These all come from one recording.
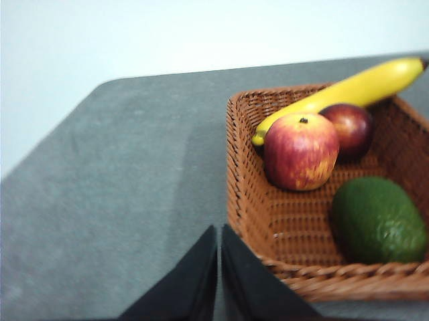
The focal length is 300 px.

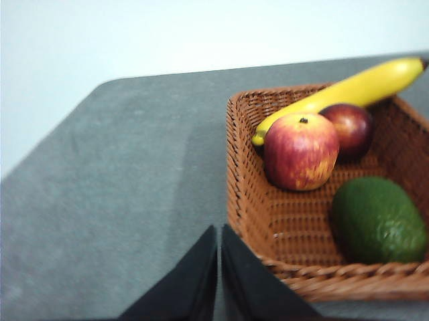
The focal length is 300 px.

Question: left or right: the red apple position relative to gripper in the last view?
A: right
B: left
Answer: A

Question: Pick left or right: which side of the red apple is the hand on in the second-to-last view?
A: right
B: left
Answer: B

